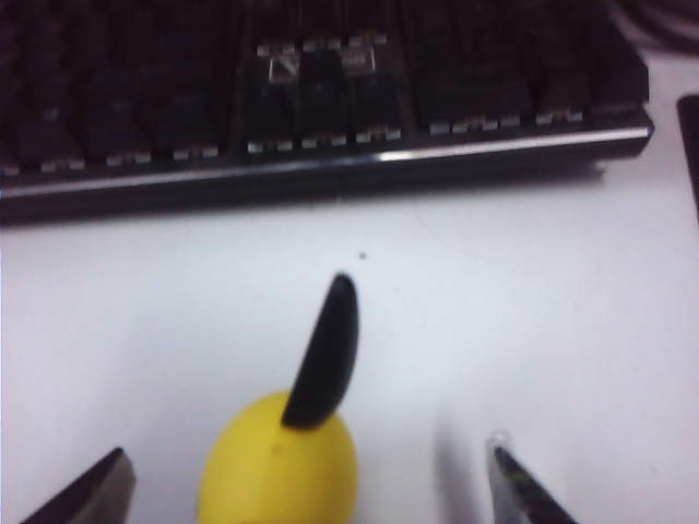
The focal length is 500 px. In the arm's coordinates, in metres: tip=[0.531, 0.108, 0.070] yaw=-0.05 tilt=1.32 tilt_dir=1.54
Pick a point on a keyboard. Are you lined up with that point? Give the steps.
Keyboard: at (139, 103)
Where the gripper would land if it went straight down: (309, 453)
Error right in the image ≈ -0.068 m
Error up in the image ≈ 0.118 m
Image right, in the arm's axes = (cos(yaw), sin(yaw)) = (cos(-0.05), sin(-0.05)) = (0.999, -0.050)
Image up, in the arm's axes = (-sin(yaw), cos(yaw)) = (0.050, 0.999)
Move = error right × image right + error up × image up = -0.068 × (0.999, -0.050) + 0.118 × (0.050, 0.999) = (-0.062, 0.121) m
Goal = tip + move = (0.531, 0.108) + (-0.062, 0.121) = (0.469, 0.229) m
Distance to move = √((-0.062)² + 0.121²) = 0.136 m
Lined up (within 0.02 m)? 0.136 ≥ 0.02, so no
